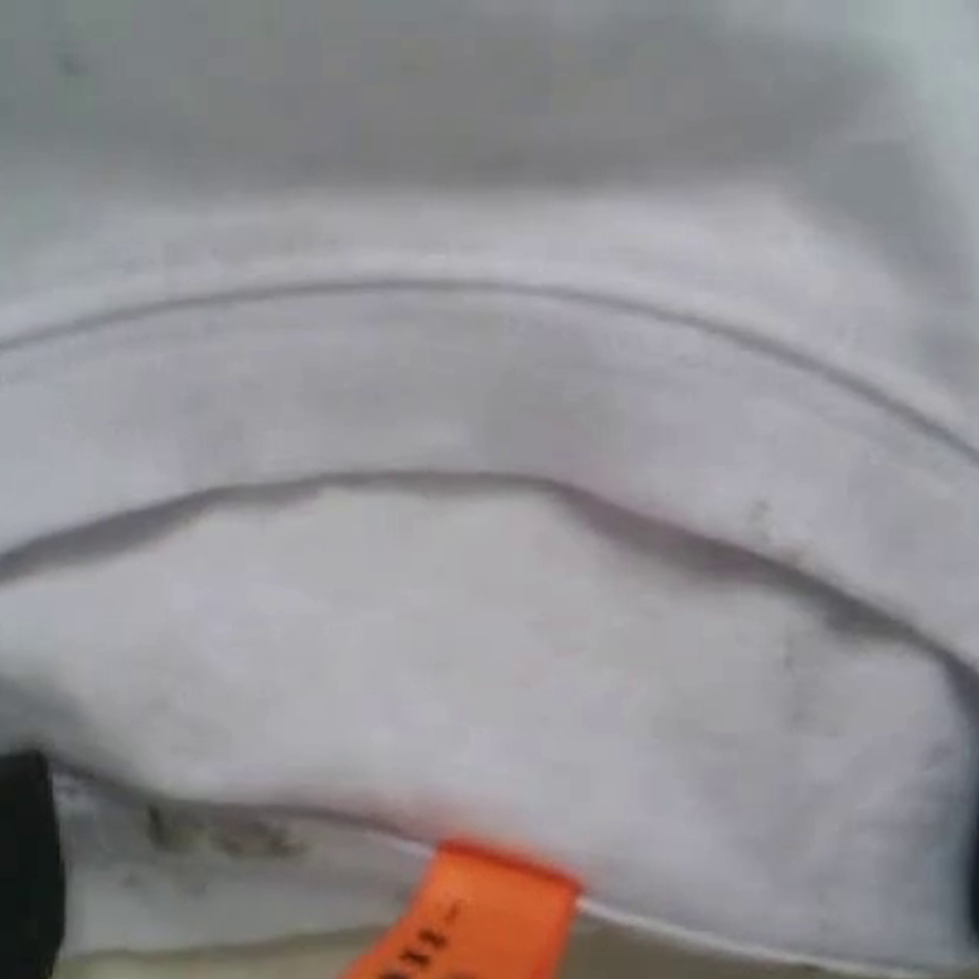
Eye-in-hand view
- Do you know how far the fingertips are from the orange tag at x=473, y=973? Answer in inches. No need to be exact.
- 1in away.
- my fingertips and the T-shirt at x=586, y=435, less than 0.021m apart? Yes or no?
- No.
